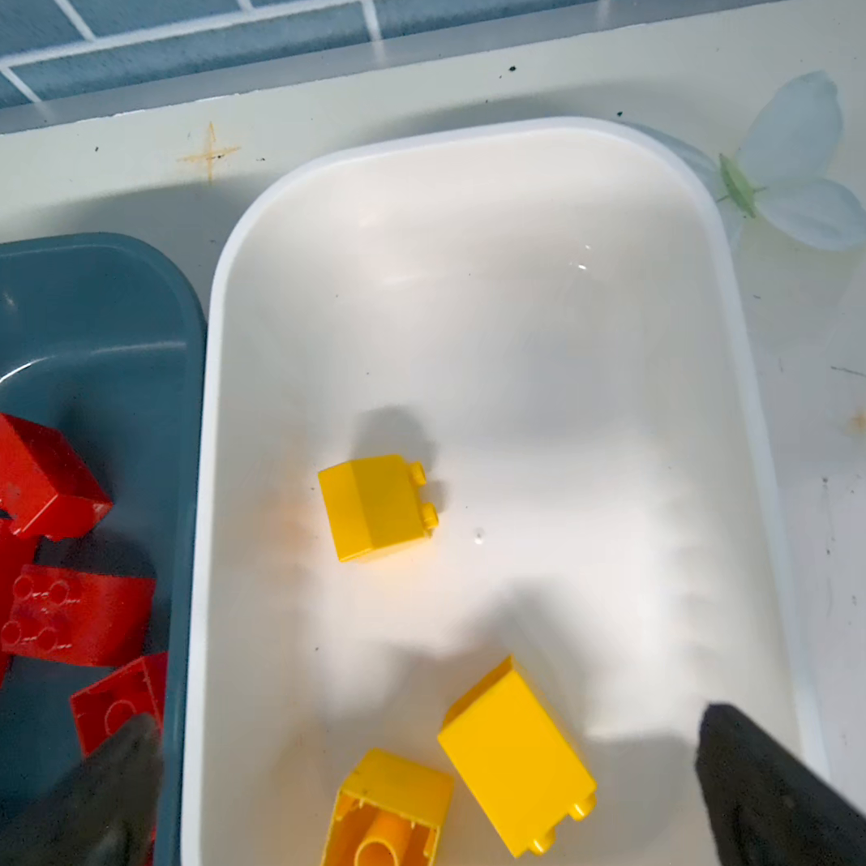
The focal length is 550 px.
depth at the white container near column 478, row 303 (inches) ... 9.4
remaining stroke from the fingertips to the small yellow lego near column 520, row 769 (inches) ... 1.7
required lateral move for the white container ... right
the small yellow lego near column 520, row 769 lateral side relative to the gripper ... right
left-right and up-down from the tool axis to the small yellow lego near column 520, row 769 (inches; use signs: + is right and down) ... 1.2, 3.0
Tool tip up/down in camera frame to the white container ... up
